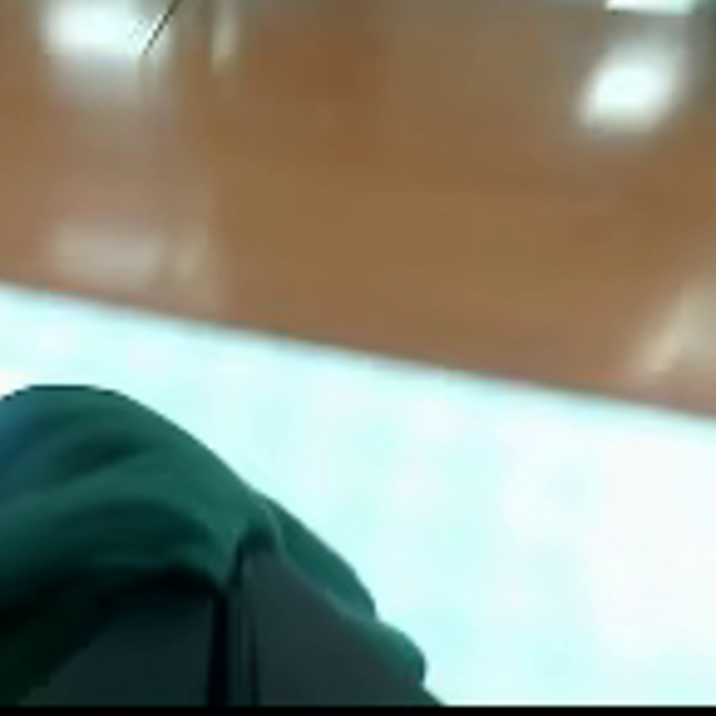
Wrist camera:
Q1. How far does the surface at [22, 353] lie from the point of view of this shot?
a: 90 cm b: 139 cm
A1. a

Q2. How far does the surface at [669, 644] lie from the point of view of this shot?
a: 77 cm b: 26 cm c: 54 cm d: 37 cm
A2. a

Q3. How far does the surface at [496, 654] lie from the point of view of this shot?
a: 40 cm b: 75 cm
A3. b

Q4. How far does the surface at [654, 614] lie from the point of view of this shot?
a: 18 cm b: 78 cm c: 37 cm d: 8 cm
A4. b

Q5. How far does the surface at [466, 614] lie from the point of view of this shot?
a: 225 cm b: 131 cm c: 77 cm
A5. c

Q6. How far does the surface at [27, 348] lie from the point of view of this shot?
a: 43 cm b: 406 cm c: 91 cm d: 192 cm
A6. c

